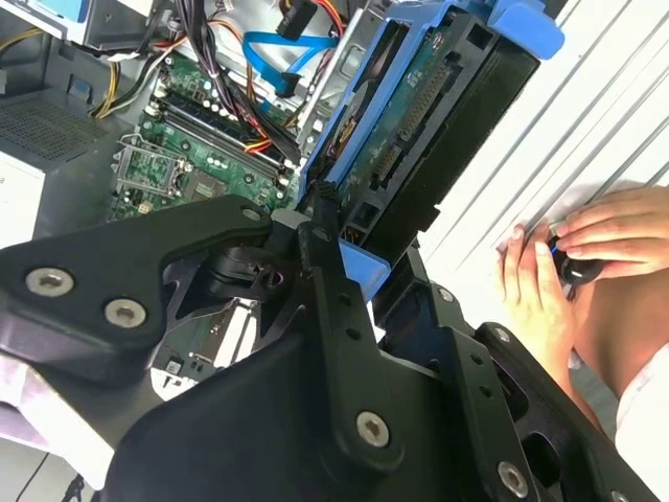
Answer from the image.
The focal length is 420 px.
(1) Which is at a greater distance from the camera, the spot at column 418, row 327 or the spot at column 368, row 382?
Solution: spot at column 418, row 327
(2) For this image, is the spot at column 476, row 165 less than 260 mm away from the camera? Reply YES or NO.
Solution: NO
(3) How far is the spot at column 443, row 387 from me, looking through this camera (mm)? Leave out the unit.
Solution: 88
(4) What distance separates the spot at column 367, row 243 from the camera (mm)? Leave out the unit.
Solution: 128
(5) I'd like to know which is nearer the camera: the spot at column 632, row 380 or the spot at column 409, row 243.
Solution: spot at column 409, row 243
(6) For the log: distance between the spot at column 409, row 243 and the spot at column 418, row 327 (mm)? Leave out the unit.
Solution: 26
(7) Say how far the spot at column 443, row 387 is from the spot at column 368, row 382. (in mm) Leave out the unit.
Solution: 25
